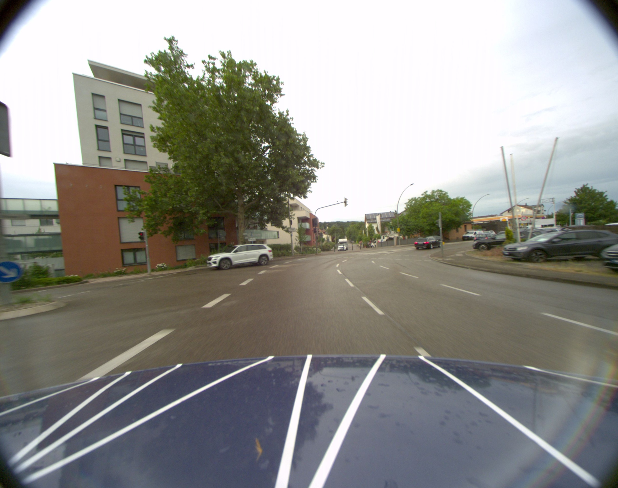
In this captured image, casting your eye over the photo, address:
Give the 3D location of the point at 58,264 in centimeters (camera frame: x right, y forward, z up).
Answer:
(-2060, 1776, -149)

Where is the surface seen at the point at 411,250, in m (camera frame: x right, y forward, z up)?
(12.27, 26.30, -0.46)

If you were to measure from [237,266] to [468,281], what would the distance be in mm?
12973

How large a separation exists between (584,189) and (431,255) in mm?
48973

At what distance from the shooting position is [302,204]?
54.5 m

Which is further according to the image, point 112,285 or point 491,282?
point 112,285

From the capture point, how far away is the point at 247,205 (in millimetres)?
21287

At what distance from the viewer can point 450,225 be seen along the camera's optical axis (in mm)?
42235

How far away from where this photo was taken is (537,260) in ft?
34.2

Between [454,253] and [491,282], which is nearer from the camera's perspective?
[491,282]

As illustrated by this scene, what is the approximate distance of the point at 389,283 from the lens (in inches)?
329

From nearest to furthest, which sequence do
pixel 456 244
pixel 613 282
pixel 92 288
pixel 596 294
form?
1. pixel 596 294
2. pixel 613 282
3. pixel 92 288
4. pixel 456 244

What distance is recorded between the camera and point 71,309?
6479 mm

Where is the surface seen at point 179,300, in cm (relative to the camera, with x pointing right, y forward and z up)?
(-419, 695, -174)

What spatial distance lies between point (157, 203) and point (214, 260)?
6.27 metres

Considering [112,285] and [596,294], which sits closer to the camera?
[596,294]

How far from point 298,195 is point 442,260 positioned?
1133cm

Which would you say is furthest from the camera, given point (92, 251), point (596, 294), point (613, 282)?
point (92, 251)

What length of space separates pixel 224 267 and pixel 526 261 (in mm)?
16819

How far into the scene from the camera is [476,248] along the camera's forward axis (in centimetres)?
1846

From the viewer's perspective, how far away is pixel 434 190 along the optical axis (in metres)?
44.3

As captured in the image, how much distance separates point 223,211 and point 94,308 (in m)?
14.0

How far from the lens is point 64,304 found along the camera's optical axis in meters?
7.28
